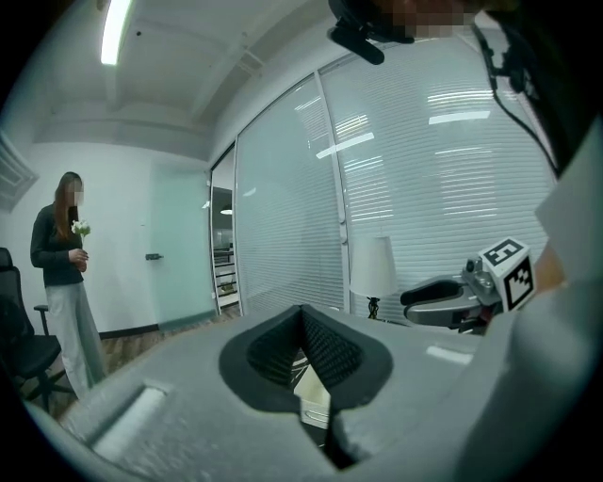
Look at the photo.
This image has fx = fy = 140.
### Range to pixel 346,128? Answer in a sentence.
The distance between the camera and pixel 346,128 comes out to 63.0 cm.

### pixel 200,216 or pixel 269,211 nearer to camera
Answer in a sentence.
Depth-wise, of pixel 200,216 and pixel 269,211, the nearer is pixel 269,211.

### Tell me how far into the scene pixel 339,192 sits, measured from the camera. Answer in a sentence.
The distance from the camera to pixel 339,192 is 66.5 cm.

### How far is pixel 202,136 from me, looking through this camera? Answer in a sentence.
Pixel 202,136 appears at a camera distance of 180.6 cm.

